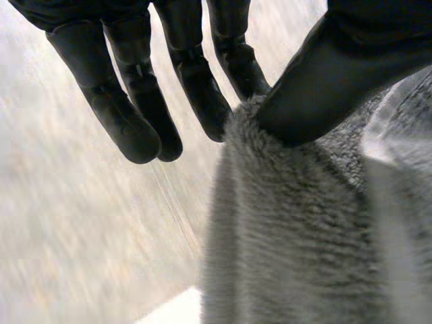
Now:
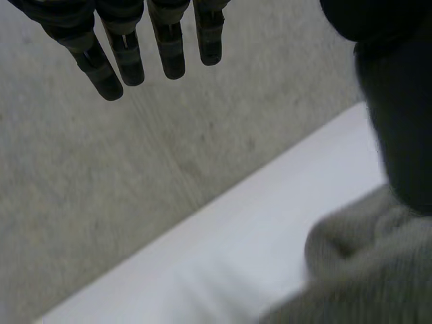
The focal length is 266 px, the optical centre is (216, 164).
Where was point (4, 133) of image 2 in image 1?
[28, 194]
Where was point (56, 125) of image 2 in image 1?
[77, 187]
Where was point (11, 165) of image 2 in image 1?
[30, 225]
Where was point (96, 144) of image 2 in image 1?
[113, 205]
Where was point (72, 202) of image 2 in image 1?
[83, 265]
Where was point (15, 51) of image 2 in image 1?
[49, 119]
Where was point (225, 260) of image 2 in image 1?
out of view
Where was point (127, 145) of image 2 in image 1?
[142, 207]
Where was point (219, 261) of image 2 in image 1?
out of view
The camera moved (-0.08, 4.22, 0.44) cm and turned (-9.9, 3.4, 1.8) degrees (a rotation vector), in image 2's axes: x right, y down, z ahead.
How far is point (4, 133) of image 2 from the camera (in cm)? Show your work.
Same point in image 1: (28, 194)
Lens distortion: small
Corrected for the turn = (28, 194) rotated by (9.9, -3.4, -1.8) degrees = (5, 155)
Disparity in y = 155 - 133 = 22 px
Pixels from centre = 155 - 164 = -9 px
Depth = (focal length * move down - pixels from centre * move ahead) / disparity = (266 * 4.22 - (-9) * 0.44) / 22 = (1122.52 - (-3.96)) / 22 = 1126.48 / 22 = 51.2 cm
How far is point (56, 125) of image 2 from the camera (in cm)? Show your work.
Same point in image 1: (77, 187)
Lens distortion: small
Corrected for the turn = (77, 187) rotated by (9.9, -3.4, -1.8) degrees = (57, 146)
Disparity in y = 146 - 125 = 21 px
Pixels from centre = 146 - 164 = -18 px
Depth = (focal length * move down - pixels from centre * move ahead) / disparity = (266 * 4.22 - (-18) * 0.44) / 21 = (1122.52 - (-7.92)) / 21 = 1130.44 / 21 = 53.8 cm
